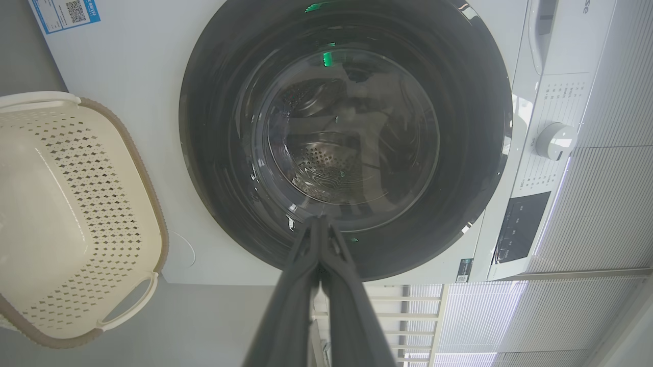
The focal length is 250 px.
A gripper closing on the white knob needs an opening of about 0.053 meters.
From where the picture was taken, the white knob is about 0.342 meters away.
